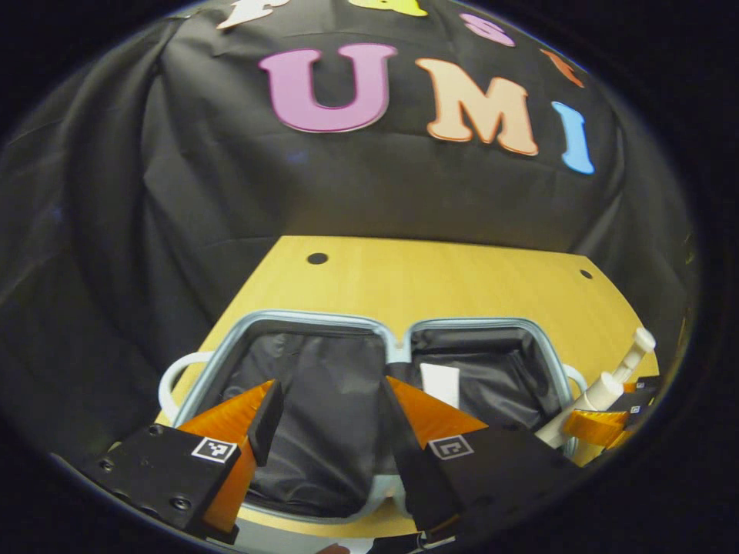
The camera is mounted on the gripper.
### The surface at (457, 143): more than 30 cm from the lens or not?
yes

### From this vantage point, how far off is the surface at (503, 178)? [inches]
It's roughly 23.1 in from the lens.

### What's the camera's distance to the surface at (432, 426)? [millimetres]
It's about 85 mm away.

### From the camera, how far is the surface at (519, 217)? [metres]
Somewhere near 0.667 m.

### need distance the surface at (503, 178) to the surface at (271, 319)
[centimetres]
About 71.7 cm.

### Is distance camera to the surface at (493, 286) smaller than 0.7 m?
yes

